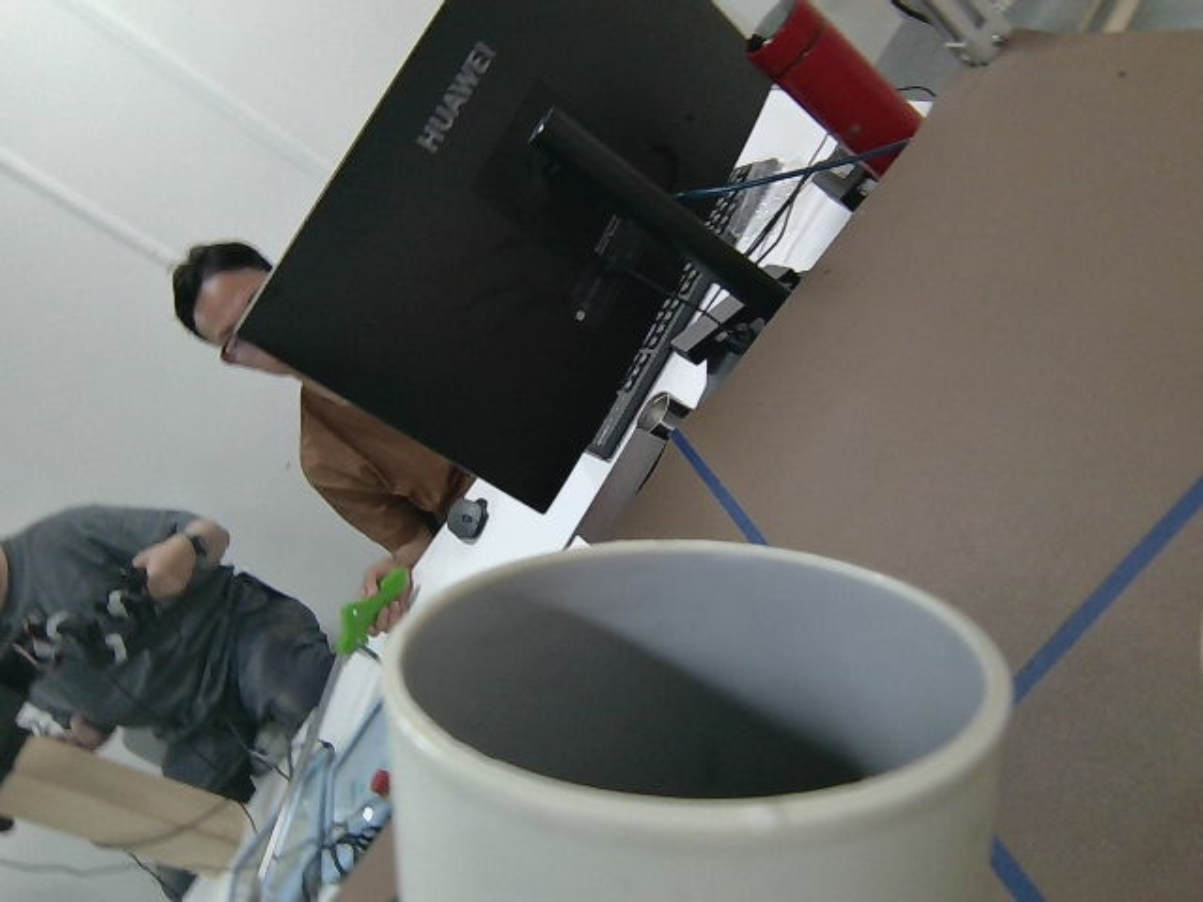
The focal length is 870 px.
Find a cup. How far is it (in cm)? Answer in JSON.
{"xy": [632, 722], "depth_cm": 15.7}
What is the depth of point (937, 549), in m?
0.461
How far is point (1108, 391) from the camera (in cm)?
42.5
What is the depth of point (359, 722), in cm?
126.1
